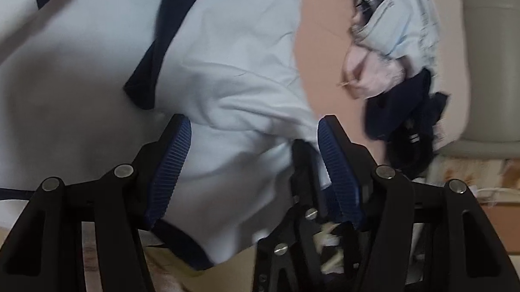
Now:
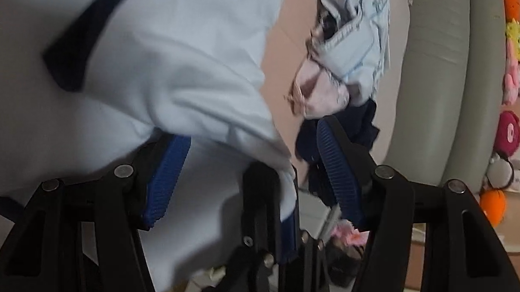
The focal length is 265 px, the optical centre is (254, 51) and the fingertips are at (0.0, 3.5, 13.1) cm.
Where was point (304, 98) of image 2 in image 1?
[356, 82]
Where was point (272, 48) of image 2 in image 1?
[308, 46]
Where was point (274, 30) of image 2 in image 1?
[301, 31]
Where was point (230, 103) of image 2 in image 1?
[264, 100]
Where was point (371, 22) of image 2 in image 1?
out of view
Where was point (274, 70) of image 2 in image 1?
[317, 64]
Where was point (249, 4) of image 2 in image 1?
[267, 19]
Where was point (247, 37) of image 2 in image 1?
[274, 44]
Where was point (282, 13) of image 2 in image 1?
[303, 17]
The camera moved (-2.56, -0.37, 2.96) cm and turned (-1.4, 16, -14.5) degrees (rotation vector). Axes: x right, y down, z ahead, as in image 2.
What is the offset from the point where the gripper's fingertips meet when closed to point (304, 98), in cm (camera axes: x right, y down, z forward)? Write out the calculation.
Same point in image 1: (356, 82)
Lens distortion: too large to triangulate
Estimated depth: about 23.7 cm
Right of the camera: about 4.6 cm
Down from the camera: about 4.4 cm
Offset = (right, down, depth) - fingertips = (4.6, 4.4, 23.7) - (0.0, 3.5, 13.1) = (4.6, 0.9, 10.6) cm
Would closing now pinch that exact spot? no
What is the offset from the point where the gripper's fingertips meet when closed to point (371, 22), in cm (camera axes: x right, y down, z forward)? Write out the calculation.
Same point in image 1: out of view, so can't triangulate
Estimated depth: about 32.8 cm
Right of the camera: about 15.6 cm
Down from the camera: about -3.8 cm
Offset = (right, down, depth) - fingertips = (15.6, -3.8, 32.8) - (0.0, 3.5, 13.1) = (15.6, -7.3, 19.7) cm
Would closing now pinch that exact spot? no
